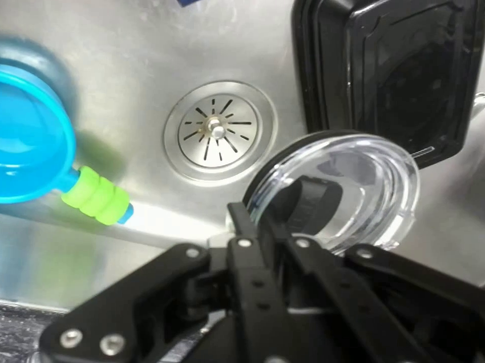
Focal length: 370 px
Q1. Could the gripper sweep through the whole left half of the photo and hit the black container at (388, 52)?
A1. No

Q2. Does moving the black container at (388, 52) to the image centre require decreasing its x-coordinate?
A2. Yes

